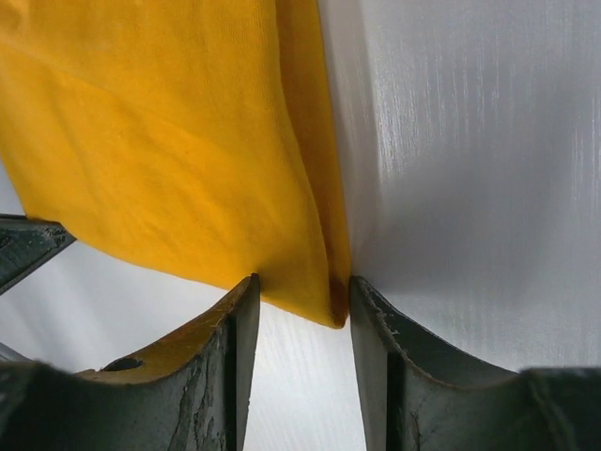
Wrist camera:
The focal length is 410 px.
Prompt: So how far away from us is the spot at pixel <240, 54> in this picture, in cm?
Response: That's 11.7 centimeters.

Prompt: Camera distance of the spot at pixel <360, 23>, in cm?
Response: The spot at pixel <360, 23> sits about 10.7 centimeters away.

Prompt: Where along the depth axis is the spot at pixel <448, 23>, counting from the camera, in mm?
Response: Close to 95 millimeters.

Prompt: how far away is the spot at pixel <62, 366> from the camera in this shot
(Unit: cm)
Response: The depth is 46.2 centimeters.

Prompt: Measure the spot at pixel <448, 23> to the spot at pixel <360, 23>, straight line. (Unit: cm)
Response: Close to 2.4 centimeters.

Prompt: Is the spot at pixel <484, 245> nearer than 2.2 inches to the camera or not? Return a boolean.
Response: False

